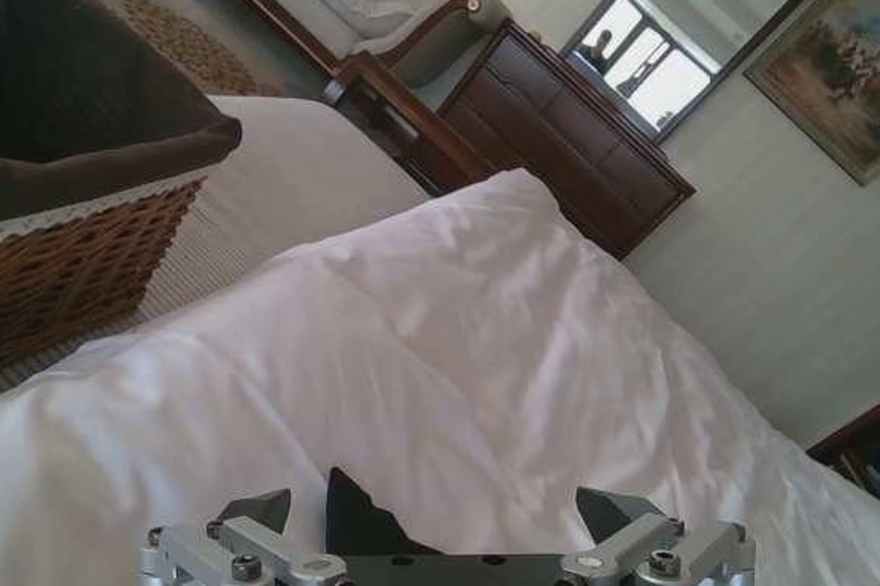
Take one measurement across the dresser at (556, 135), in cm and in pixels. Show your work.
Physical size ~ 112.6 cm
Edges: (472, 67), (661, 221)
Size in the image = sqrt((661 - 472)**2 + (221 - 67)**2) = 244 px
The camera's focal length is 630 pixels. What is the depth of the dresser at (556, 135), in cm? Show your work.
Depth = focal length * physical size / size in the image = 630 * 112.6 / 244 = 290.7 cm
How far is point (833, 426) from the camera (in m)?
3.401
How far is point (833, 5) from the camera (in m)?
2.789
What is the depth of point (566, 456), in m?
0.634
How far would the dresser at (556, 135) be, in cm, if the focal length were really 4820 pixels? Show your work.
Depth = focal length * physical size / size in the image = 4820 * 112.6 / 244 = 2224.3 cm
